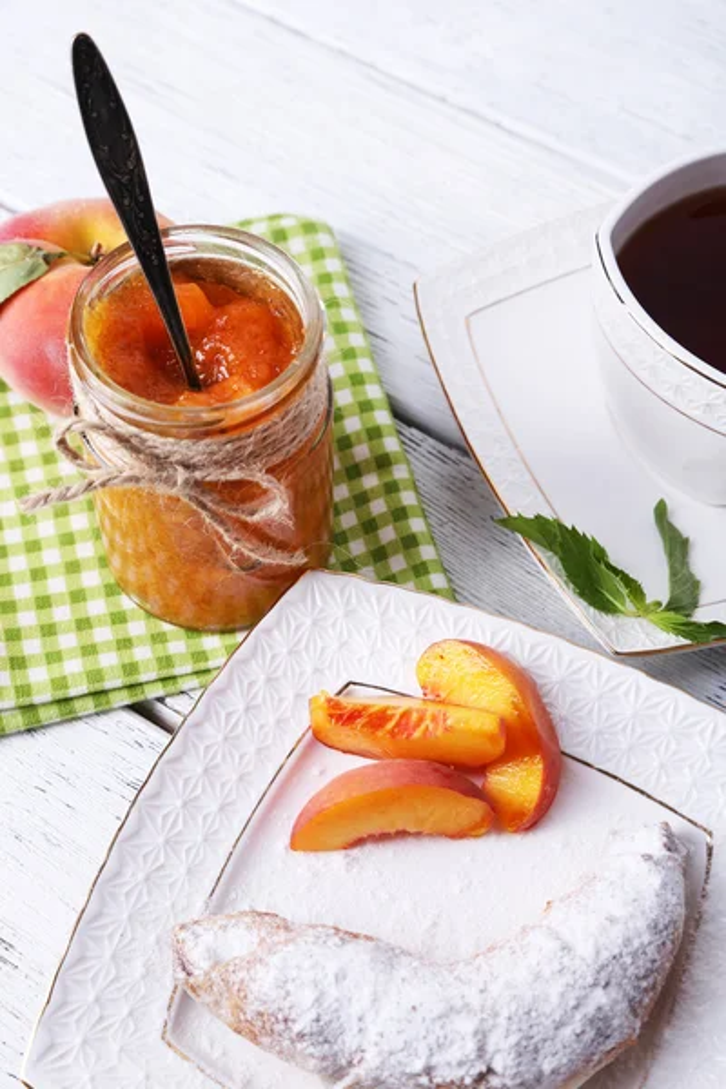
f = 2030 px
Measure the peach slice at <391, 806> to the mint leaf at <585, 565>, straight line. 10.0 centimetres
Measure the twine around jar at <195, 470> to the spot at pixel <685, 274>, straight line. 16.8 centimetres
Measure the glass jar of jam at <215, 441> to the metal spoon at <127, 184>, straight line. 7.1 centimetres
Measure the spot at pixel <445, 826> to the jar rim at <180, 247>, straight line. 18.0 centimetres
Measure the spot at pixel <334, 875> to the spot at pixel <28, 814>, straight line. 10.0 centimetres
